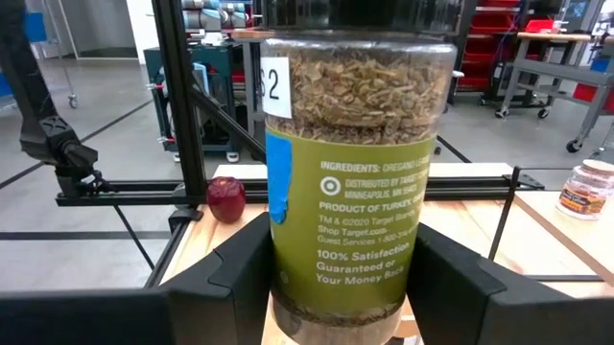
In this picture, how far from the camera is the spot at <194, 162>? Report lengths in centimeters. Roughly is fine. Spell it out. sixty centimetres
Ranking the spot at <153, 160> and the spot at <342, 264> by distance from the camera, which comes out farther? the spot at <153, 160>
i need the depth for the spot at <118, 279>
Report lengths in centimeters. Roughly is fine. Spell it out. one hundred forty-four centimetres
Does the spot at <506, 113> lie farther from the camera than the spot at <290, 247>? yes
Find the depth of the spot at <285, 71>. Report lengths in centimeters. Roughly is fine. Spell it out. seven centimetres
